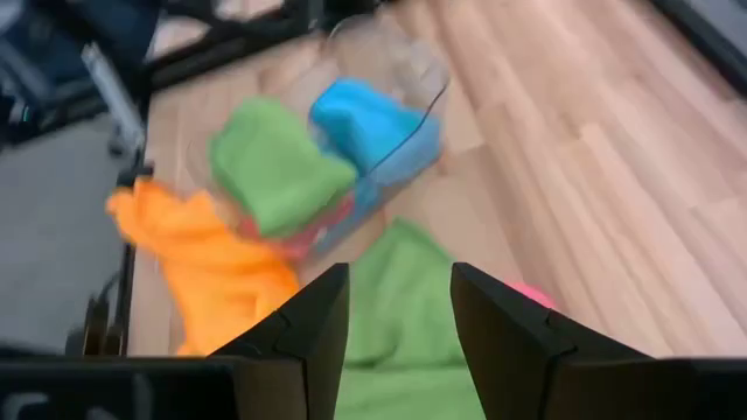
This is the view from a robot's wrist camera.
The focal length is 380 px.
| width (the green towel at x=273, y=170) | 10 cm |
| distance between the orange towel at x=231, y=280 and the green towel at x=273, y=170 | 14 cm |
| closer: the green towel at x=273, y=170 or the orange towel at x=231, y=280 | The green towel |
